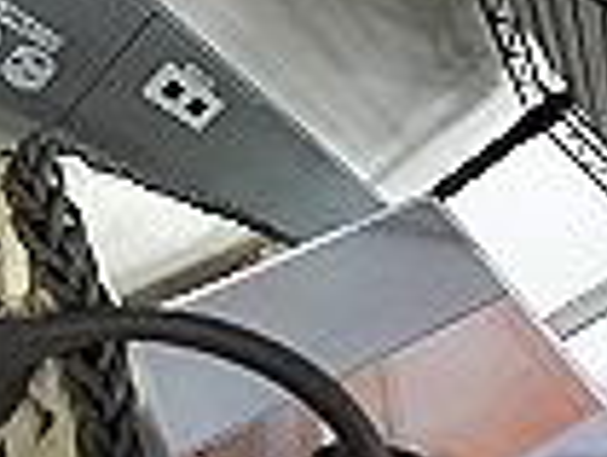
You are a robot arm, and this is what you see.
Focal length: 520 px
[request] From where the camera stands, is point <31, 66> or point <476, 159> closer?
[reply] point <31, 66>
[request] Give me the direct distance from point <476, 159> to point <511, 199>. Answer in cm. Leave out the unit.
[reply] 24.6
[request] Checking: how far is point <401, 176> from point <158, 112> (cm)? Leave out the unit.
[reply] 40.1
